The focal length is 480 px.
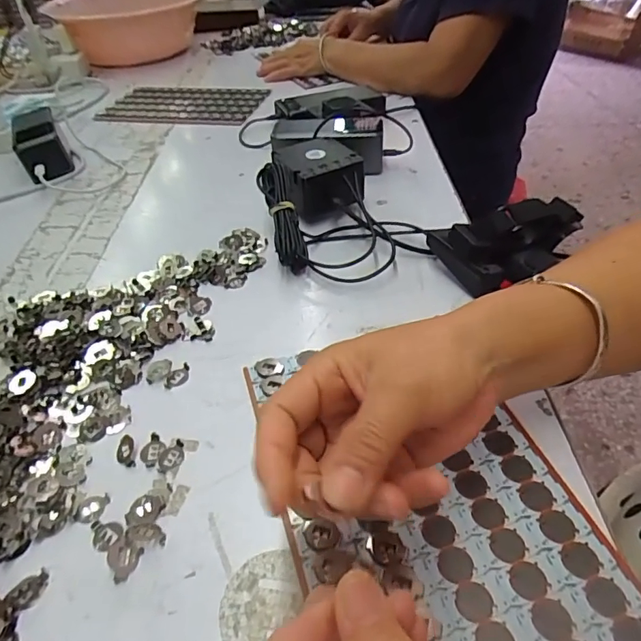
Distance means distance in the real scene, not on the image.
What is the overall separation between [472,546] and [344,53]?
2.695ft

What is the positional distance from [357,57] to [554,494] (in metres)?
0.757

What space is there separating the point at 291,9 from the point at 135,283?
124.0 centimetres

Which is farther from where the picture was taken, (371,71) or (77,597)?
(371,71)

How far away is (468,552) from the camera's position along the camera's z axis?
0.252 meters

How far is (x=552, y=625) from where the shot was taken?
0.740ft

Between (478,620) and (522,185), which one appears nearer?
(478,620)

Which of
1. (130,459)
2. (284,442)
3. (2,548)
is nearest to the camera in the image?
(284,442)

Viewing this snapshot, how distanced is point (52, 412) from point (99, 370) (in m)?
0.041

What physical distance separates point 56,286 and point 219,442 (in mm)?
252

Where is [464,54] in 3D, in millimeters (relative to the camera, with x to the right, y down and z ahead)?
(207, -384, 697)

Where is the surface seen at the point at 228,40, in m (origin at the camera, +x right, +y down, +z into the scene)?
(-0.212, -0.646, 1.114)

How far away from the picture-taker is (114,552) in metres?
0.260

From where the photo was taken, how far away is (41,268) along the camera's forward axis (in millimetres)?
471

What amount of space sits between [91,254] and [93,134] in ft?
1.145

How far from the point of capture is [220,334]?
386 mm

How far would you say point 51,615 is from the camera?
0.242 meters

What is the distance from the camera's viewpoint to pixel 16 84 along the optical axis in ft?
3.064

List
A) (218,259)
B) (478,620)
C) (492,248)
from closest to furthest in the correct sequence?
(478,620) → (492,248) → (218,259)

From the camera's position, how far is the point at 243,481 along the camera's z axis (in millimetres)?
290

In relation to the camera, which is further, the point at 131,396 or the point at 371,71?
the point at 371,71

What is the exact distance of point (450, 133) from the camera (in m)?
0.820

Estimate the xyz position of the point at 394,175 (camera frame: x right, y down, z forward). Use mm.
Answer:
(87, -171, 569)
